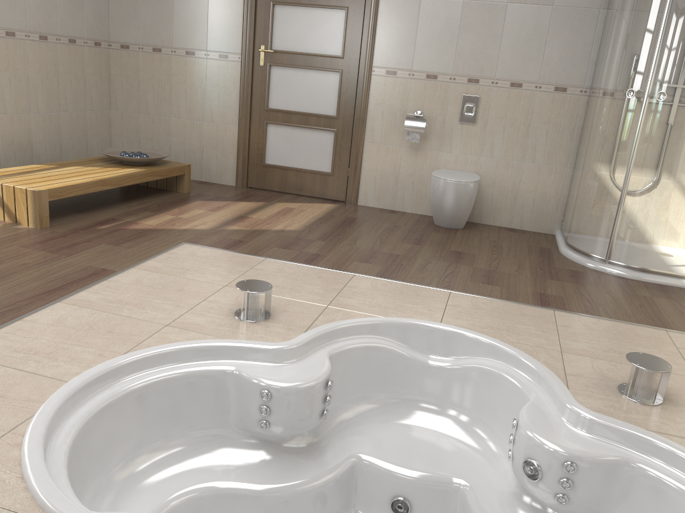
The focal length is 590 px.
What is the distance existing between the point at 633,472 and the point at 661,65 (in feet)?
7.84

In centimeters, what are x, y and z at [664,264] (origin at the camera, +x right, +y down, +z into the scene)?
(188, 4, 346)

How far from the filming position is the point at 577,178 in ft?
13.0

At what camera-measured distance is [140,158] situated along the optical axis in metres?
4.19

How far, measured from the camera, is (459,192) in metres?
4.05

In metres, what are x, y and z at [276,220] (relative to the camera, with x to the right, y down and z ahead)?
(-0.45, -0.24, 4.03)

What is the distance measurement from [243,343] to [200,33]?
3438 millimetres

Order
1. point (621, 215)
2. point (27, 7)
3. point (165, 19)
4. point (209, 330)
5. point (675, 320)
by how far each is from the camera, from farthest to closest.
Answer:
point (165, 19) → point (27, 7) → point (621, 215) → point (675, 320) → point (209, 330)

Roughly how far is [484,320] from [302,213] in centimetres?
198

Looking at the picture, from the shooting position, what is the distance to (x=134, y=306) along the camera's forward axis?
8.01 feet

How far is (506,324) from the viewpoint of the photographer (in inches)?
104

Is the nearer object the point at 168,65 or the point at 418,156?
the point at 418,156

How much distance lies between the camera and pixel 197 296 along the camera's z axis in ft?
8.53

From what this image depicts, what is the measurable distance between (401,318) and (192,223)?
1.78 m

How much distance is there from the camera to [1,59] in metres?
3.99

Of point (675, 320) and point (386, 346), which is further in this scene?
point (675, 320)

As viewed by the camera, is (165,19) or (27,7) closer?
(27,7)

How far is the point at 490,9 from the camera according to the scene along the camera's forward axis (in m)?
4.15

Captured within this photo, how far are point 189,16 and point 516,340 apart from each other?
3.76 metres

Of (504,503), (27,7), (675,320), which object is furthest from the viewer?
(27,7)

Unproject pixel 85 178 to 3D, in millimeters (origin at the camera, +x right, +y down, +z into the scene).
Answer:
(-1609, -492, 3710)

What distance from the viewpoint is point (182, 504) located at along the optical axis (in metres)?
1.98

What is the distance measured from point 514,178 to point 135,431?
3.32 meters
